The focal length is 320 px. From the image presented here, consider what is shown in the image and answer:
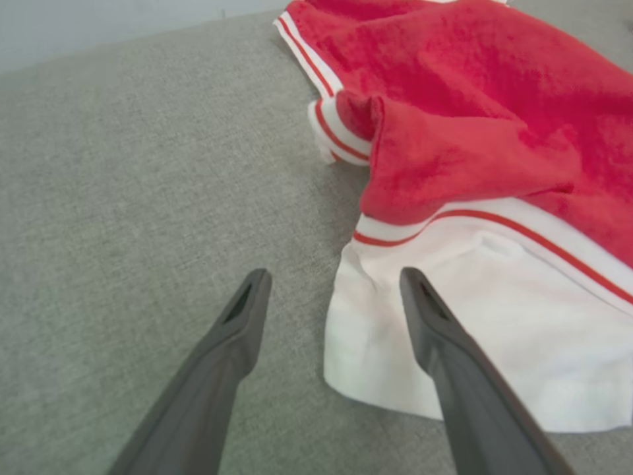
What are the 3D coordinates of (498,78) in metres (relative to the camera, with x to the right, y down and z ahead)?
(0.088, -0.077, 0.152)

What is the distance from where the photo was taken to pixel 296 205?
0.452ft

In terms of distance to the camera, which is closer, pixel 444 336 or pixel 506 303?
pixel 444 336

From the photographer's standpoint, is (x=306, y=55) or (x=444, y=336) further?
(x=306, y=55)

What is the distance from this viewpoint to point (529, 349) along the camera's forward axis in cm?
10.9

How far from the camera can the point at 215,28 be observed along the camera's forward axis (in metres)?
0.21

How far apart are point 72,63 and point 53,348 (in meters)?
0.17

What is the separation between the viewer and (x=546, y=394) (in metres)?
0.10

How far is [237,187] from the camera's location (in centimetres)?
14.1

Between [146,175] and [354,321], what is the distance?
0.352 feet

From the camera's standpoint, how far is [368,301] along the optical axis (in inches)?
4.45

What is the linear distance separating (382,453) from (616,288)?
4.14 inches

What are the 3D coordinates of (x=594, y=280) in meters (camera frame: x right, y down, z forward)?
(0.105, 0.017, 0.118)

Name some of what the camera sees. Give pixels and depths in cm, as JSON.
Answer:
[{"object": "white sleeve", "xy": [499, 344], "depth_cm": 11.0}]

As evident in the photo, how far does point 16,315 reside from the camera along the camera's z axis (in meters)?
0.11

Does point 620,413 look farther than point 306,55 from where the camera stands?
No

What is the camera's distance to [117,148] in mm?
150

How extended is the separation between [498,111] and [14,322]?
0.21 metres
